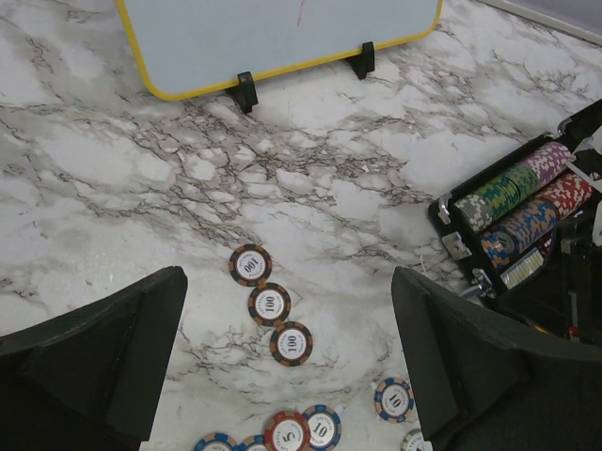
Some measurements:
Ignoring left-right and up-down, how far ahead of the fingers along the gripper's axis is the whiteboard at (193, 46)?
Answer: The whiteboard at (193, 46) is 25.1 cm ahead.
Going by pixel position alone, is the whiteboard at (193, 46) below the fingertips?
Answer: No.
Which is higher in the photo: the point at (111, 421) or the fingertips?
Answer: The fingertips are higher in the photo.
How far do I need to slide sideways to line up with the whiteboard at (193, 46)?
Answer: 9.1 cm left, more or less.
